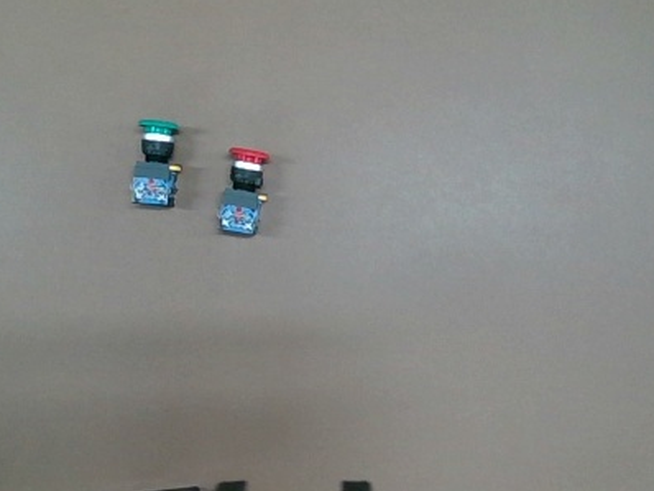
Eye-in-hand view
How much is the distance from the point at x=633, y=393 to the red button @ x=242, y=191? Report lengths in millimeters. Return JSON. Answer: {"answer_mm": 422}
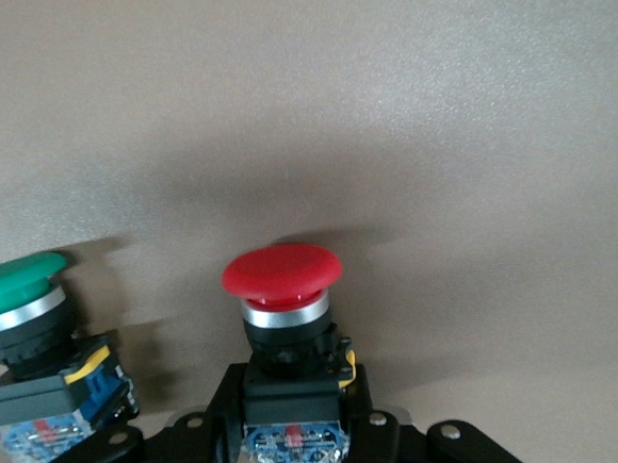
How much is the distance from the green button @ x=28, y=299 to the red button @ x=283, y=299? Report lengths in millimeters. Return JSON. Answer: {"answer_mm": 92}
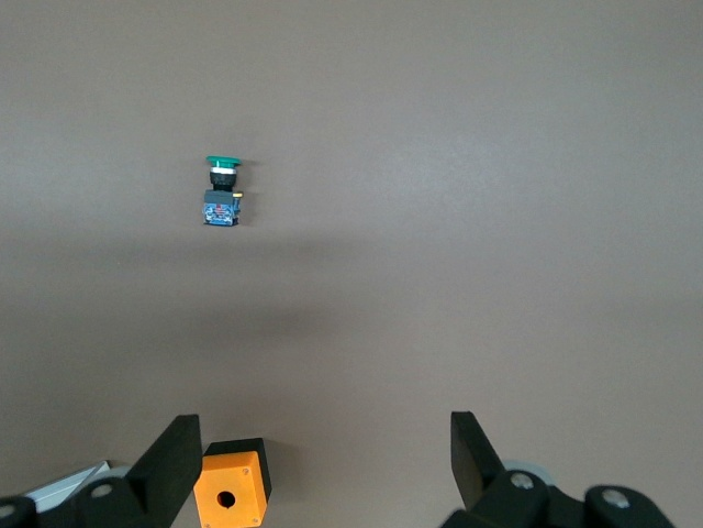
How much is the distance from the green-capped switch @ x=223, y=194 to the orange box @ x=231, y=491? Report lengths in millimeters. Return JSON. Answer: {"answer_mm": 346}
